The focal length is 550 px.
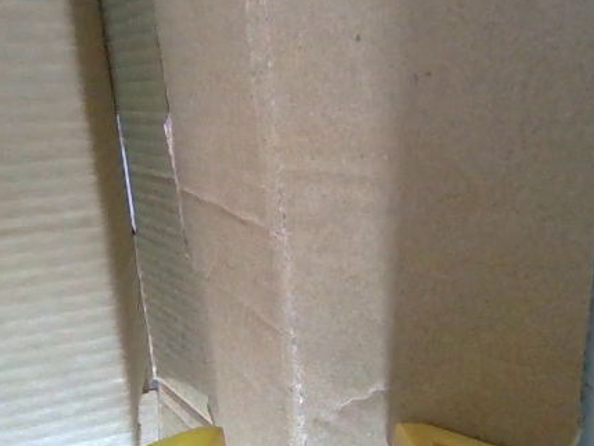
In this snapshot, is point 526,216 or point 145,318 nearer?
point 526,216

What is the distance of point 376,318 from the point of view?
9.0 cm

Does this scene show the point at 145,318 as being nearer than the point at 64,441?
No

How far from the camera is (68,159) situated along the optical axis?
144 millimetres

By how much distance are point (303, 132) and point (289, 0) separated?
21 mm

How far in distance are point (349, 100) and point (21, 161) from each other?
0.092 m

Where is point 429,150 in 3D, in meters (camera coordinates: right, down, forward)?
(0.018, -0.010, 0.076)

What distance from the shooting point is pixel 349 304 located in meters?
0.094

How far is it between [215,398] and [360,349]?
0.203 ft

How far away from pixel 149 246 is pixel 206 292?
0.031 meters

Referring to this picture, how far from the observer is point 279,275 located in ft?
0.353

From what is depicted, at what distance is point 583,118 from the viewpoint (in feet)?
0.200

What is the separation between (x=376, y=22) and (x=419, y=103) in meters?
0.013

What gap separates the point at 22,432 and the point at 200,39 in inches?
4.45

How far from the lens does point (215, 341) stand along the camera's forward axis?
5.28 inches

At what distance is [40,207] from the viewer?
0.139 meters

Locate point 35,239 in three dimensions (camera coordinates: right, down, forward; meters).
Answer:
(-0.066, 0.004, 0.138)

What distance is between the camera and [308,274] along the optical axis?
101 millimetres

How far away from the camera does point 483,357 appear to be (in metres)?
0.076

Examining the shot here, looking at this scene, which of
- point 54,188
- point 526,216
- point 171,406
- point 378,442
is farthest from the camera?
point 171,406

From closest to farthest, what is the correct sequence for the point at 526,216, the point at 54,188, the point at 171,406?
the point at 526,216, the point at 54,188, the point at 171,406

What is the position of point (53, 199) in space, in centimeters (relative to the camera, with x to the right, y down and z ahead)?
(-6.3, -0.6, 14.2)

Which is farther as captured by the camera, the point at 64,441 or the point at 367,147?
the point at 64,441
